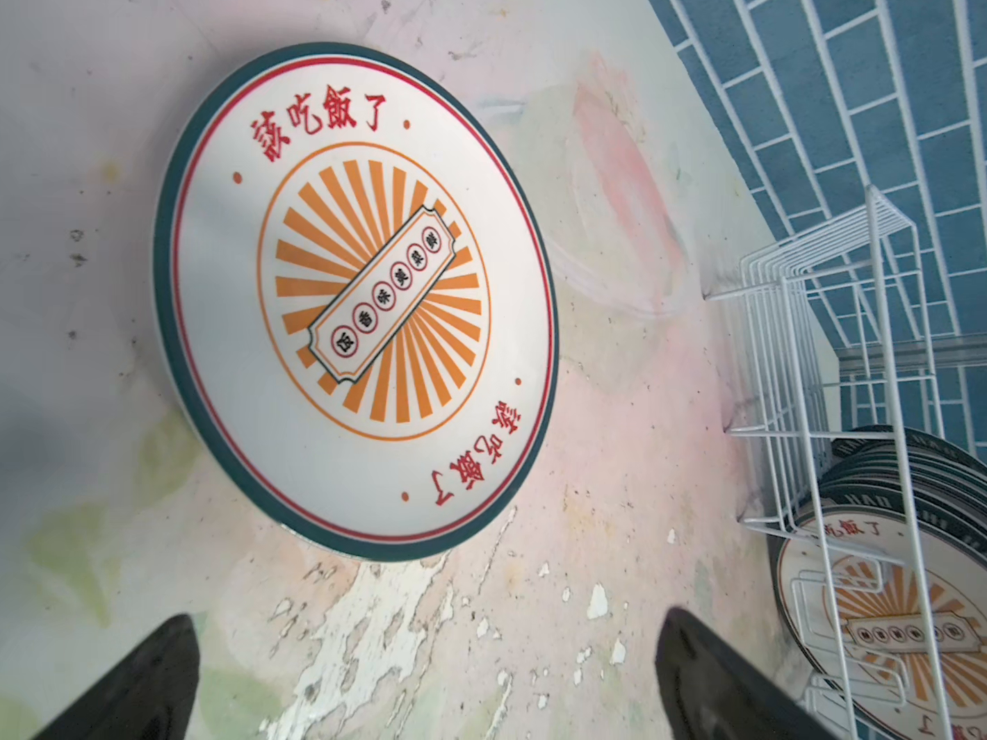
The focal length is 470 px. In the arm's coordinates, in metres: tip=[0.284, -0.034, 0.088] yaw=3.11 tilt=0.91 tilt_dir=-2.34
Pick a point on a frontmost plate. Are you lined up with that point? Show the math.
Frontmost plate: at (352, 266)
Where the gripper would land if lowered straight down: (262, 561)
Gap right in the image ≈ 0.029 m
Gap up in the image ≈ 0.099 m
Image right, in the arm's axes = (cos(yaw), sin(yaw)) = (cos(3.11), sin(3.11)) = (-1.000, 0.032)
Image up, in the arm's axes = (-sin(yaw), cos(yaw)) = (-0.032, -1.000)
Move = gap right × image right + gap up × image up = 0.029 × (-1.000, 0.032) + 0.099 × (-0.032, -1.000) = (-0.032, -0.098) m
New position = tip + move = (0.284, -0.034) + (-0.032, -0.098) = (0.252, -0.132) m
Length of the move = √((-0.032)² + (-0.098)²) = 0.103 m
Lined up (within 0.02 m)? 0.103 ≥ 0.02, so no
